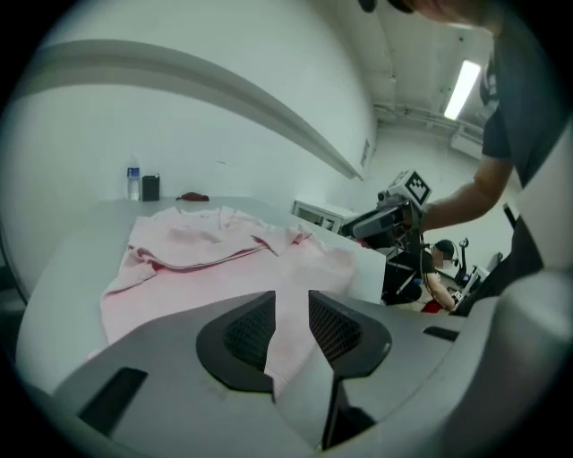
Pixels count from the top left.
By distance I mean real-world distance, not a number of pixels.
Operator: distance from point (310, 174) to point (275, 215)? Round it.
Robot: about 3 ft
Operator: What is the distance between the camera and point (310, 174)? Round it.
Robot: about 5 ft
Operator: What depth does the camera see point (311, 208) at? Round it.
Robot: about 5 ft
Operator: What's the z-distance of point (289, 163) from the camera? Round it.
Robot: about 4 ft
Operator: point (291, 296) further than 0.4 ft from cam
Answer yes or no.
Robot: yes
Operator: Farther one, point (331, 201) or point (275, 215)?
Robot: point (331, 201)
